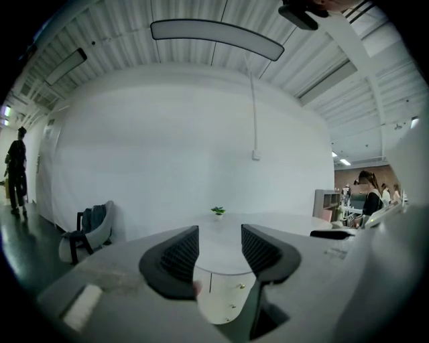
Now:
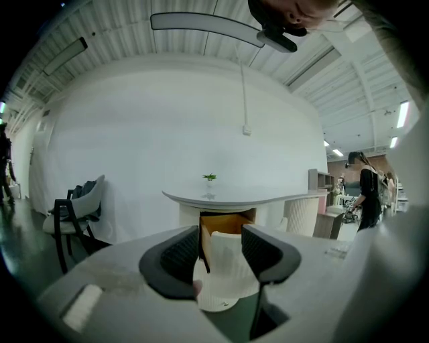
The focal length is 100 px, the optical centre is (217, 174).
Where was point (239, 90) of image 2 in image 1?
[249, 108]
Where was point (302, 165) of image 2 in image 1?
[309, 185]
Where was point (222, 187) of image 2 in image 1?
[230, 215]
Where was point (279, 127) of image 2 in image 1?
[288, 148]
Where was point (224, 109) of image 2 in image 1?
[233, 132]
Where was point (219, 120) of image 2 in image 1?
[228, 145]
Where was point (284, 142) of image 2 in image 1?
[293, 164]
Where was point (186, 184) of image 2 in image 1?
[195, 213]
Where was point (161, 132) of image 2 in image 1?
[168, 160]
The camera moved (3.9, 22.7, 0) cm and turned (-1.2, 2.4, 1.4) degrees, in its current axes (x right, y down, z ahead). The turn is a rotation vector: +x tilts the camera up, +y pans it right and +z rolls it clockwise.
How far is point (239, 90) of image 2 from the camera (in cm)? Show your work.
Same point in image 1: (249, 108)
Lens distortion: too large to triangulate
Depth ≈ 96.4 cm
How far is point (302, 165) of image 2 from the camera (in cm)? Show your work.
Same point in image 1: (309, 185)
Lens distortion: too large to triangulate
Depth ≈ 116.1 cm
